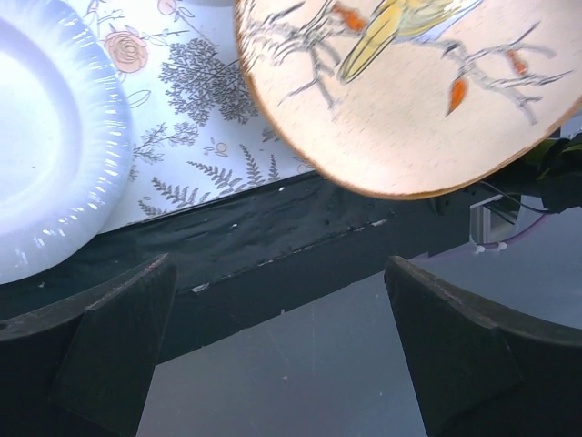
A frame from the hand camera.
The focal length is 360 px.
- Give me the range from the camera to the spot at pixel (x=245, y=90). Give it in metres. Number only.
= 0.276
- what is distance of the spot at pixel (x=199, y=141) to the camera
Give it in metres. Number only.
= 0.271
- Does the gap between the lens and the spot at pixel (x=346, y=54) exceed 0.1 meters? (Y/N)
= Y
- Measured from the camera, is the spot at pixel (x=105, y=399) farther than the spot at pixel (x=45, y=280)? (Y/N)
= N
- The spot at pixel (x=75, y=147) — depth (metres)? Number only.
= 0.219
- What's the range from the camera to the spot at pixel (x=133, y=27) (metres)? Number only.
= 0.236
